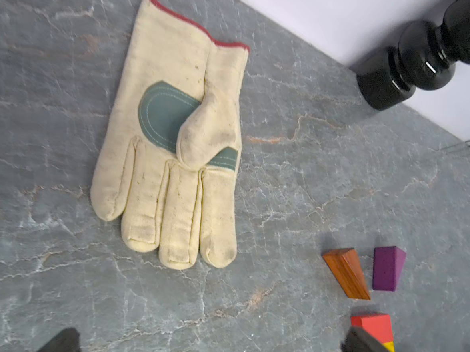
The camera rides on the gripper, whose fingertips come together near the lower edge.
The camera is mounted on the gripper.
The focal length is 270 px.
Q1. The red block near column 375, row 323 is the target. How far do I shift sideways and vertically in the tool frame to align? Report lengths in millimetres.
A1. It's 210 mm to the right and 201 mm down.

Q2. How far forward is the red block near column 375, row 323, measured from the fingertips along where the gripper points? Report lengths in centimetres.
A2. 16.7 cm along the approach axis.

